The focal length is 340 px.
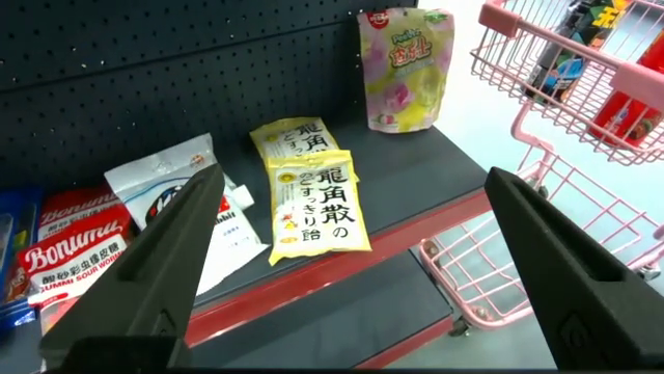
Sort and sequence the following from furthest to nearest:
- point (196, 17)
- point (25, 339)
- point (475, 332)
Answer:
point (475, 332), point (196, 17), point (25, 339)

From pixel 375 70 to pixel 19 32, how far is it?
1.539 ft

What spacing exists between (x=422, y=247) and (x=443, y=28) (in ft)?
1.761

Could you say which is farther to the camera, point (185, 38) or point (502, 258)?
point (502, 258)

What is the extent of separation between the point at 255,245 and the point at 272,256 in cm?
2.7

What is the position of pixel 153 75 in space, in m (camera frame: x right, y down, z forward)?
(-0.252, -0.170, 0.482)

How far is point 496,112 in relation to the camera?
1626mm

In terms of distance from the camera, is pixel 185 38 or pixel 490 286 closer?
pixel 185 38

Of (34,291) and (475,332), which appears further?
(475,332)

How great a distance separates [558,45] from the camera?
433 mm

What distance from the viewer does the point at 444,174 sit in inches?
21.89

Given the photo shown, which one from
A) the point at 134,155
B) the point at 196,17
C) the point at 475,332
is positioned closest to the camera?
the point at 196,17

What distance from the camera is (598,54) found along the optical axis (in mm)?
394

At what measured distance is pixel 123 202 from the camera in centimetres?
44.8

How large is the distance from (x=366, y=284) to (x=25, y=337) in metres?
0.636

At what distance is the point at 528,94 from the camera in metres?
0.523

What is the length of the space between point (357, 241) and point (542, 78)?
36.9cm

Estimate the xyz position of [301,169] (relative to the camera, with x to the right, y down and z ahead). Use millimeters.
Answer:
(-45, -38, 532)

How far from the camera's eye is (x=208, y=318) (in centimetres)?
40.8

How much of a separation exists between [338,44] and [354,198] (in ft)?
0.919

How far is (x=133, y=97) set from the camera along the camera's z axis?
1.605 ft

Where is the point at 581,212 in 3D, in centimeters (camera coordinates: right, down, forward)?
(90.7, 6.5, 121.6)

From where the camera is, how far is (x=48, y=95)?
1.447ft
